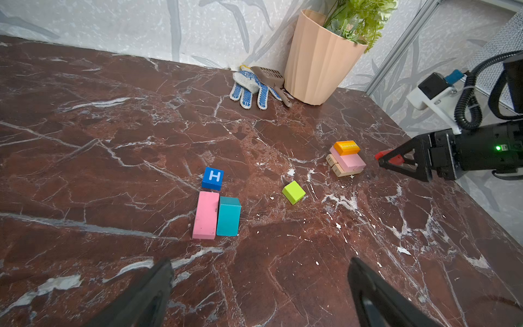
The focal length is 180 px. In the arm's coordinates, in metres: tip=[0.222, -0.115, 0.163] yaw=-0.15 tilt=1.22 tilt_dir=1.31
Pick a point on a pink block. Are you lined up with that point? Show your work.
Pink block: pixel (206, 215)
Going straight down, the gripper lands at: (216, 309)
Error right in the picture ~ -0.031 m
Error up in the picture ~ 0.095 m
Picture right, in the arm's axes = (cos(yaw), sin(yaw)) = (cos(-0.15), sin(-0.15)) = (0.989, -0.149)
Picture up, in the arm's axes = (-sin(yaw), cos(yaw)) = (0.149, 0.989)
Move = error right * picture right + error up * picture up = -0.031 * (0.989, -0.149) + 0.095 * (0.149, 0.989) = (-0.017, 0.099) m
New position = tip + move = (0.222, -0.115) + (-0.017, 0.099) = (0.205, -0.016) m
Length of the move = sqrt((-0.017)**2 + 0.099**2) = 0.100 m
Lined up (within 0.02 m)? 0.100 >= 0.02, so no
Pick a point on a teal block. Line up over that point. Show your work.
Teal block: pixel (229, 217)
Going straight down, the gripper lands at: (216, 309)
Error right in the picture ~ 0.001 m
Error up in the picture ~ 0.096 m
Picture right, in the arm's axes = (cos(yaw), sin(yaw)) = (cos(-0.15), sin(-0.15)) = (0.989, -0.149)
Picture up, in the arm's axes = (-sin(yaw), cos(yaw)) = (0.149, 0.989)
Move = error right * picture right + error up * picture up = 0.001 * (0.989, -0.149) + 0.096 * (0.149, 0.989) = (0.015, 0.095) m
New position = tip + move = (0.222, -0.115) + (0.015, 0.095) = (0.237, -0.020) m
Length of the move = sqrt(0.015**2 + 0.095**2) = 0.096 m
Lined up to begin with (within 0.02 m)? 0.096 >= 0.02, so no
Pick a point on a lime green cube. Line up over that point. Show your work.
Lime green cube: pixel (293, 192)
Going straight down, the gripper lands at: (216, 309)
Error right in the picture ~ 0.109 m
Error up in the picture ~ 0.156 m
Picture right, in the arm's axes = (cos(yaw), sin(yaw)) = (cos(-0.15), sin(-0.15)) = (0.989, -0.149)
Picture up, in the arm's axes = (-sin(yaw), cos(yaw)) = (0.149, 0.989)
Move = error right * picture right + error up * picture up = 0.109 * (0.989, -0.149) + 0.156 * (0.149, 0.989) = (0.131, 0.138) m
New position = tip + move = (0.222, -0.115) + (0.131, 0.138) = (0.353, 0.023) m
Length of the move = sqrt(0.131**2 + 0.138**2) = 0.190 m
Lined up to begin with (within 0.02 m)? 0.190 >= 0.02, so no
